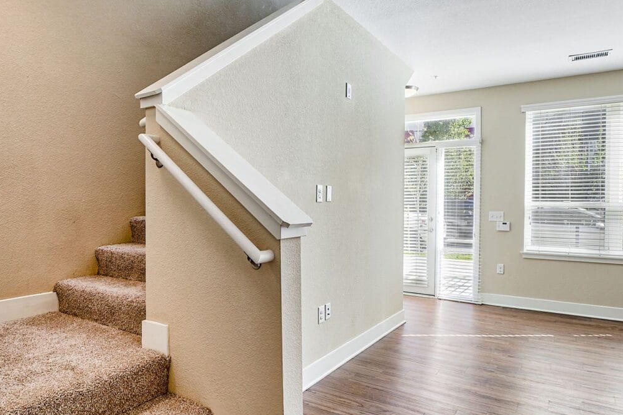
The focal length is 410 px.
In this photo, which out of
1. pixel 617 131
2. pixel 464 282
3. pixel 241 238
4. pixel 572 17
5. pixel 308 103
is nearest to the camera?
pixel 241 238

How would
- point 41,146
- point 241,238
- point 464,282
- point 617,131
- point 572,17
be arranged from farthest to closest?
point 464,282 → point 617,131 → point 572,17 → point 41,146 → point 241,238

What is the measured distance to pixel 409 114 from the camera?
5.62 m

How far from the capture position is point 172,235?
1715 mm

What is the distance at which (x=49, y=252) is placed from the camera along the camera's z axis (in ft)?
7.50

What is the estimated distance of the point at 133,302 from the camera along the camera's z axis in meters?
1.94

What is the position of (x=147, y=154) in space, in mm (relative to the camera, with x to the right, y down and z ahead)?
(-713, -230, 1798)

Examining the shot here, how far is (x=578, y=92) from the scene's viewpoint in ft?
15.3

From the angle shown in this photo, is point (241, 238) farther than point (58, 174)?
No

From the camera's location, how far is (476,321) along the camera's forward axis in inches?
171

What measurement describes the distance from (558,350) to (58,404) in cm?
365

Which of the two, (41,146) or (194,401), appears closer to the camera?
(194,401)

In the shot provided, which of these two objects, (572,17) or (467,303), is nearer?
(572,17)

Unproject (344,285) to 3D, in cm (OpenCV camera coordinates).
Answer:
(25, 59, 311)

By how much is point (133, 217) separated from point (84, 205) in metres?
0.35

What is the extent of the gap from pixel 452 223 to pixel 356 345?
8.65ft

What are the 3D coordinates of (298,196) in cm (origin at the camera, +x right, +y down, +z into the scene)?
(-8, -7, 263)

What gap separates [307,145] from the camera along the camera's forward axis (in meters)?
2.71

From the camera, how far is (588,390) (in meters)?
2.73

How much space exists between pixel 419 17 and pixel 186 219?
98.2 inches

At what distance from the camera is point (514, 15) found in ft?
10.4

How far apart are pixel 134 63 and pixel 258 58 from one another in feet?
3.33

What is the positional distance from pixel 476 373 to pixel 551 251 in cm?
245
